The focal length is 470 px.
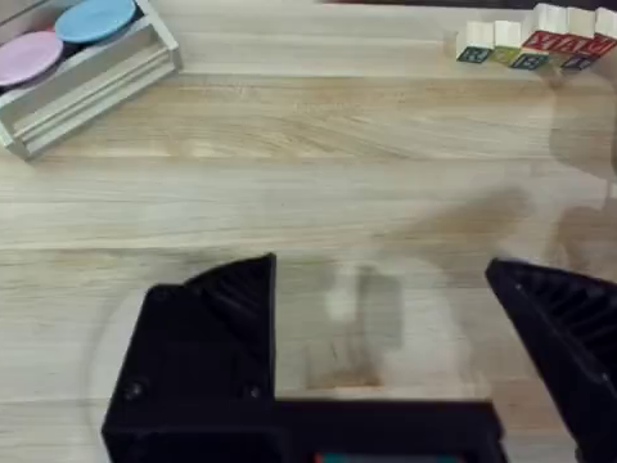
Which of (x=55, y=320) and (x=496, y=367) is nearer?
(x=55, y=320)

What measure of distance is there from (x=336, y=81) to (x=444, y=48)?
0.431 ft

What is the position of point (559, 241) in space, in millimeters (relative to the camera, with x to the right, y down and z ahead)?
(263, 10, 511)

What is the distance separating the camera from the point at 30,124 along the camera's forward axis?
43.7cm

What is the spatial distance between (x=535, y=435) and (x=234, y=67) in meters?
0.478

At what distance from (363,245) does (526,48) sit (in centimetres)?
27.4

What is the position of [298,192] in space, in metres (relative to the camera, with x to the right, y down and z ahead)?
(-0.010, -0.040, 0.480)

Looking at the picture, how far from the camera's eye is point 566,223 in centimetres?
51.6

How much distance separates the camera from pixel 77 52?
44.5 centimetres

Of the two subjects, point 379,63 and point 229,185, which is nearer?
point 229,185

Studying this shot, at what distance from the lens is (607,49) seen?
0.514 metres

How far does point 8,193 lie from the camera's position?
43.7cm

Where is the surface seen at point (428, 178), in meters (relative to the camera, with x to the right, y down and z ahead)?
(0.126, -0.056, 0.503)

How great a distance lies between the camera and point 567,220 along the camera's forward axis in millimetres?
517

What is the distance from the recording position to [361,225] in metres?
0.482

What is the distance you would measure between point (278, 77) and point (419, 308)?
281 mm

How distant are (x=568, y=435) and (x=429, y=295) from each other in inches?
7.42

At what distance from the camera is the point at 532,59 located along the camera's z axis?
1.730ft

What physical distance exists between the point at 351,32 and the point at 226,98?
0.521 ft

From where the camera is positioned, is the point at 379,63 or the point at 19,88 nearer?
the point at 19,88

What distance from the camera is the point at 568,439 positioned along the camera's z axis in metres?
0.471
